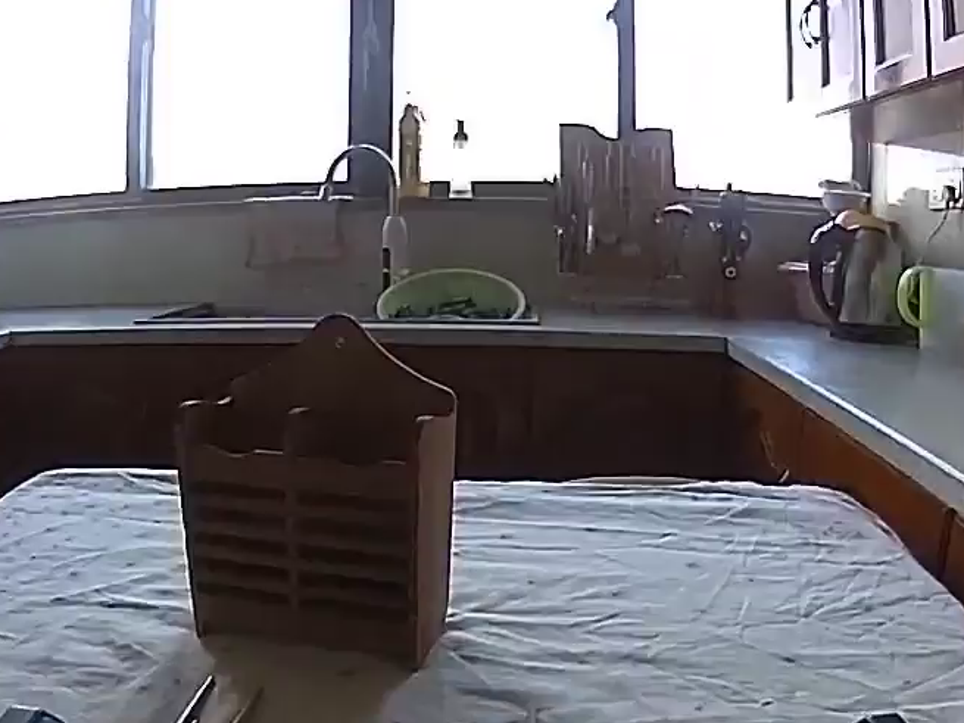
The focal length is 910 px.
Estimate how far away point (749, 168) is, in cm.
224.0
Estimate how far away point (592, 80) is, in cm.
224.6
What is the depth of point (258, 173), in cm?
239.0
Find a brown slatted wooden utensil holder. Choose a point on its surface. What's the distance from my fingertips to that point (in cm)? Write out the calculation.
Where the fingertips would meet: at (456, 703), depth ≈ 12.9 cm
Brown slatted wooden utensil holder: at (320, 474), depth ≈ 48.9 cm
Forward = object depth - fingertip depth = 48.9 - 12.9 = 36.0 cm
Right of the fingertips ≈ -7.1 cm
Down from the fingertips ≈ -2.5 cm
Total distance = √(forward² + right² + down²) = √(36.0² + (-7.1)² + (-2.5)²) = 36.8 cm
